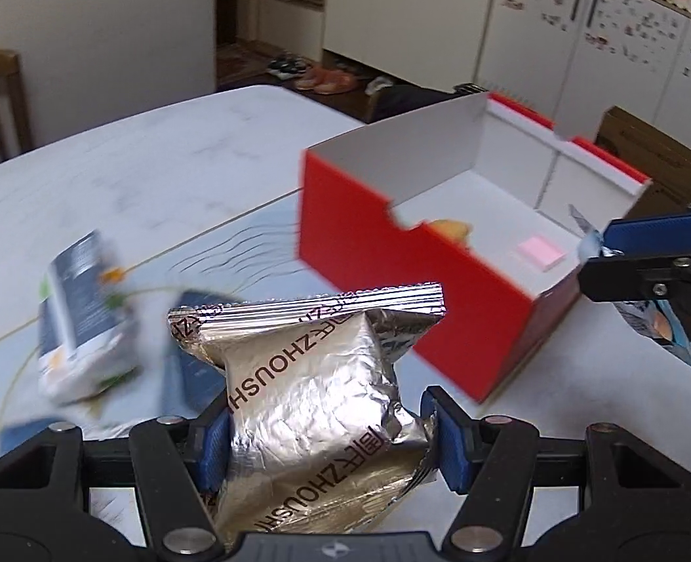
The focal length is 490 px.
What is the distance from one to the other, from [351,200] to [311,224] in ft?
0.187

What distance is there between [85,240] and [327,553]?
12.64 inches

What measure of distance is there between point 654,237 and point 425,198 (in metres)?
0.335

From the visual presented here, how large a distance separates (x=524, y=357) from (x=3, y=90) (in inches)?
46.06

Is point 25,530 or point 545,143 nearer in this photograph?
point 25,530

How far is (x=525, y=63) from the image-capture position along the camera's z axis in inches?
70.51

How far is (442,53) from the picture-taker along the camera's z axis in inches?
81.12

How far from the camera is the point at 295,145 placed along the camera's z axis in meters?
0.578

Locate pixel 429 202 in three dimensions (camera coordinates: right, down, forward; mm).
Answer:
(88, -82, 509)

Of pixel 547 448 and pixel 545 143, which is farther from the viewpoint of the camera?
pixel 545 143

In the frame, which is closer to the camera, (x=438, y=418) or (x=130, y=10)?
(x=438, y=418)

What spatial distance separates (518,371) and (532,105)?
1826 mm

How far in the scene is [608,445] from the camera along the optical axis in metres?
0.083

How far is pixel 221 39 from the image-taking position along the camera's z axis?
9.485ft

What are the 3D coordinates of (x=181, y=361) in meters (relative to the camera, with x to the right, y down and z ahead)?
(-0.118, 0.058, 0.337)

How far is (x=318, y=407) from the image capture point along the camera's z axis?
117mm

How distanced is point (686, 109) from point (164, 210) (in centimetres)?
178.0

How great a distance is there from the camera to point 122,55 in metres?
1.097

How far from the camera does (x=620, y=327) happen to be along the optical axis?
408 millimetres

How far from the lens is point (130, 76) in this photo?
1.149 metres

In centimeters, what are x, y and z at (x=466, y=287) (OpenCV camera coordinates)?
(7.4, 0.4, 29.5)

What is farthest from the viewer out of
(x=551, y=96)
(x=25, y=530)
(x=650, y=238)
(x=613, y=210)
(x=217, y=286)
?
(x=551, y=96)

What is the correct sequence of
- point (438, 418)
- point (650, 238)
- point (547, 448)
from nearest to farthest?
point (547, 448) → point (438, 418) → point (650, 238)
